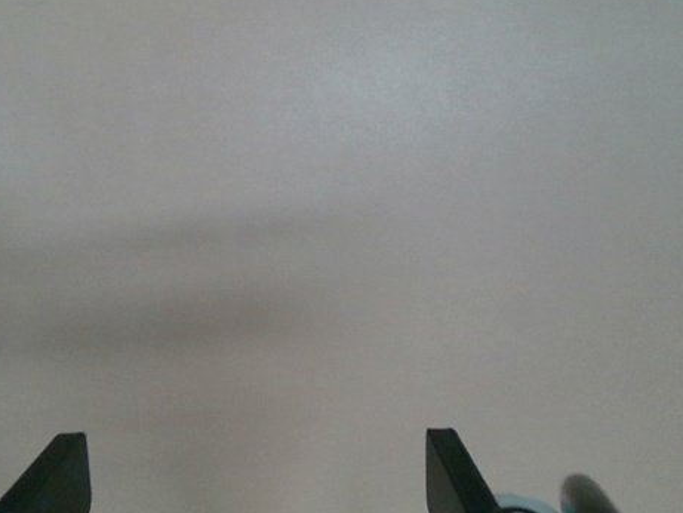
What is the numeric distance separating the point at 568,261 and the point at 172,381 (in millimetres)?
456

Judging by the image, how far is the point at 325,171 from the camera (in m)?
0.60

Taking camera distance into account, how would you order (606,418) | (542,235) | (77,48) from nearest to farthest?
(77,48)
(542,235)
(606,418)

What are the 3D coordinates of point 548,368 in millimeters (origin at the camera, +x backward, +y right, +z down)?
(-662, 229, 124)

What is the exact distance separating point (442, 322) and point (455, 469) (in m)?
0.52

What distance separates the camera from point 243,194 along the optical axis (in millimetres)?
606

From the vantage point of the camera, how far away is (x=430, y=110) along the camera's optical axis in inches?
23.56

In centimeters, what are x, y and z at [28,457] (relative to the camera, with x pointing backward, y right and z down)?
(-65.3, -36.7, 23.6)

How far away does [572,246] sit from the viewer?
2.084ft

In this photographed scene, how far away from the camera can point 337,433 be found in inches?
26.21

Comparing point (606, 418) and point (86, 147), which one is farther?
point (606, 418)

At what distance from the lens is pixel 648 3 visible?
1.930ft

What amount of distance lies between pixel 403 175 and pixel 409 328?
6.62 inches

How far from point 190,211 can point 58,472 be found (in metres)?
0.49

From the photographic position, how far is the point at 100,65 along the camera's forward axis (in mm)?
571

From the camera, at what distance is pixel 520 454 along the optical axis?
681mm

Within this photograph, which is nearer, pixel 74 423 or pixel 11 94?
pixel 11 94

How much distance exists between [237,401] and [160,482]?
0.456 feet

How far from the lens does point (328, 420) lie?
0.66m

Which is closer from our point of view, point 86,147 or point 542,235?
point 86,147

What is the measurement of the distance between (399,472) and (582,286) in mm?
293

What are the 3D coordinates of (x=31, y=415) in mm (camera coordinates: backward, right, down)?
(-644, -360, 185)

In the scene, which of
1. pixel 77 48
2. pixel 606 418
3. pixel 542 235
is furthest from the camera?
pixel 606 418
